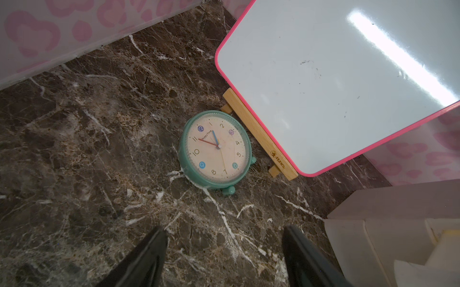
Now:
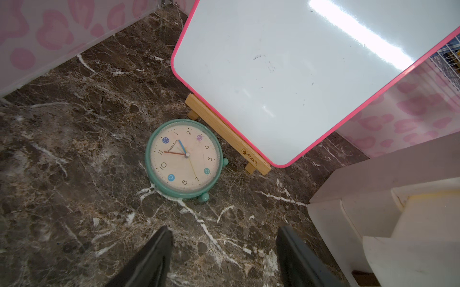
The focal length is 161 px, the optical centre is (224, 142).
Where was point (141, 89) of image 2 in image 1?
[181, 76]
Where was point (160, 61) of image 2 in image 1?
[201, 53]
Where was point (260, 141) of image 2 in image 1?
[291, 146]
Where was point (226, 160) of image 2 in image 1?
[254, 158]
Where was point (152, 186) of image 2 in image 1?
[182, 170]
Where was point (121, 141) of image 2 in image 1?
[159, 122]
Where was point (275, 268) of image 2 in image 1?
[286, 275]
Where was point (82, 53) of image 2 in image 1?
[133, 34]
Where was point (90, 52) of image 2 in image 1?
[140, 34]
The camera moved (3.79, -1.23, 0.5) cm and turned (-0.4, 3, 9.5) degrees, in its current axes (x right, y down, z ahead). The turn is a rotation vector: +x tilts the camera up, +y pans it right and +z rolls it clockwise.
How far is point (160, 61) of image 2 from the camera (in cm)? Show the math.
In image 1: (201, 53)
Lens distortion: small, but non-square pixels can throw off triangulation
Estimated depth: about 35.6 cm
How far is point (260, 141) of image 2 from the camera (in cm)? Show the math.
In image 1: (291, 146)
Lens distortion: small
Without the rotation = (291, 146) rotated by (0.4, -3, -9.5) degrees = (281, 135)
Shift in x = 281 - 260 = 21 px
Pixels from centre = 281 - 224 = 57 px
Depth = (focal length * move right - pixels from centre * move ahead) / shift = (161 * 3.79 - 57 * 0.5) / 21 = (610.19 - 28.5) / 21 = 581.69 / 21 = 27.7 cm
